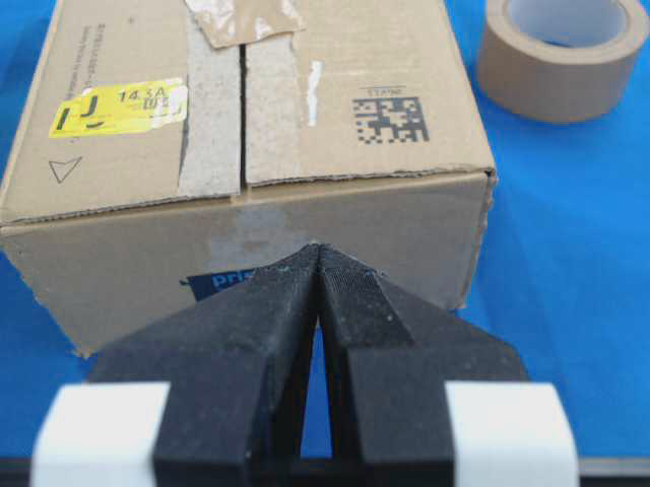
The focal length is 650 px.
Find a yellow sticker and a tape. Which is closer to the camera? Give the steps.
Yellow sticker: at (138, 107), depth ≈ 27.8 cm
Tape: at (559, 58), depth ≈ 38.8 cm
Comparison: 27.8 < 38.8
Closer to the camera: yellow sticker
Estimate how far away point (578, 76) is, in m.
0.391
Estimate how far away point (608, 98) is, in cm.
41.2
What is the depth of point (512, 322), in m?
0.320
